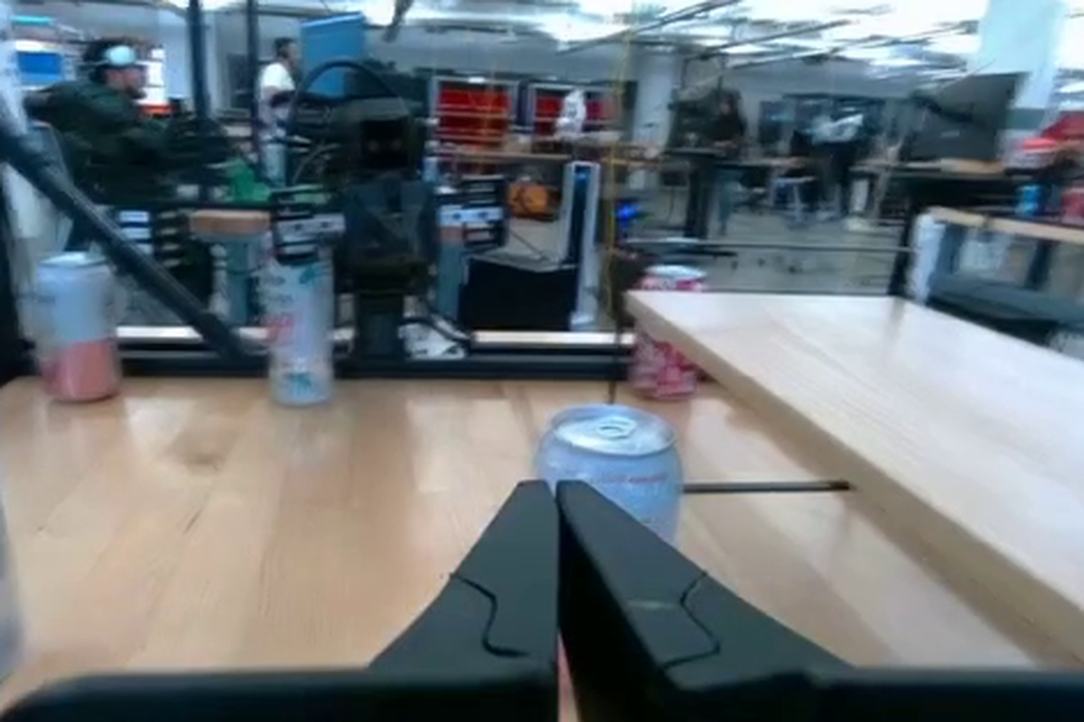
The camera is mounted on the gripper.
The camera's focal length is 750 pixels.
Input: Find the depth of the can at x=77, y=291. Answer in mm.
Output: 639mm
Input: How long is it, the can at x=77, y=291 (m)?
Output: 0.129m
